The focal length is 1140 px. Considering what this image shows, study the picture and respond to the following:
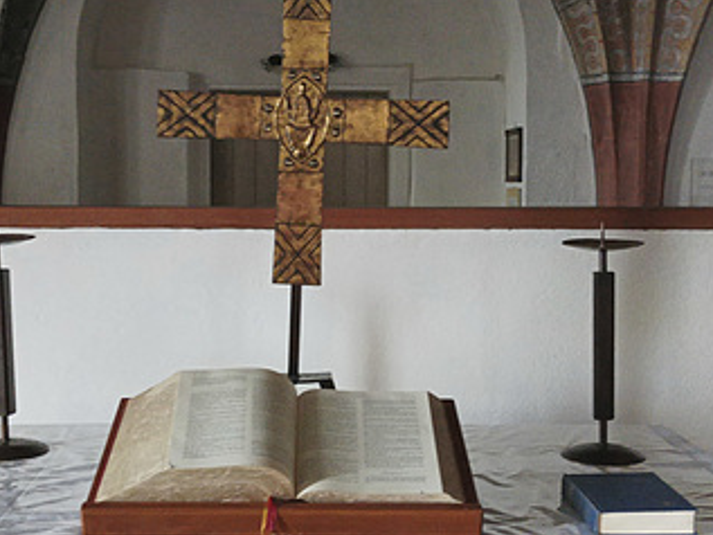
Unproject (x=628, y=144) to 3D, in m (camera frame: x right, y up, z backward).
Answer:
(1.80, 0.81, -7.62)

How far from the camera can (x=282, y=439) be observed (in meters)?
2.23

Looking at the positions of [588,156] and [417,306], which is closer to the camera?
[417,306]

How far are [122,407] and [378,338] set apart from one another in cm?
127

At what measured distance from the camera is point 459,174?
8471mm

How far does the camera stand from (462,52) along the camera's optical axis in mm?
8454

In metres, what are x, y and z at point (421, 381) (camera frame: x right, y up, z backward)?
(0.21, -0.36, -3.65)

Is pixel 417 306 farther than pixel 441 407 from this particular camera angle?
Yes

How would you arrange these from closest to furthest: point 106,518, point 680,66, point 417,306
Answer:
point 106,518
point 417,306
point 680,66

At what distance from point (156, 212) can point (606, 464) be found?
1633 mm

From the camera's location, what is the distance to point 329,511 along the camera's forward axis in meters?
2.11

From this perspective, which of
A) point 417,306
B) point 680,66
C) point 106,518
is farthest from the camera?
point 680,66

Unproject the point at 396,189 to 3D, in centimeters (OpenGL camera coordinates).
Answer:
(30, 59, -864)

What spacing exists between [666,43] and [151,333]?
4943mm

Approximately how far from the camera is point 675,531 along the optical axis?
2.11 m

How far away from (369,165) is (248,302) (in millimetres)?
5204

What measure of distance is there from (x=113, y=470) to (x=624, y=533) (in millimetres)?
978

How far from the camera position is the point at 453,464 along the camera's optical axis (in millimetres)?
2281

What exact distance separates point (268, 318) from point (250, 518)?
154 cm

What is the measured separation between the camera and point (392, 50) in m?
8.44

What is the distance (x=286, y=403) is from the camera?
2.38m

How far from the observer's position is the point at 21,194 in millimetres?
7873

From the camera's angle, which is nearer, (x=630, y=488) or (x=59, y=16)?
(x=630, y=488)
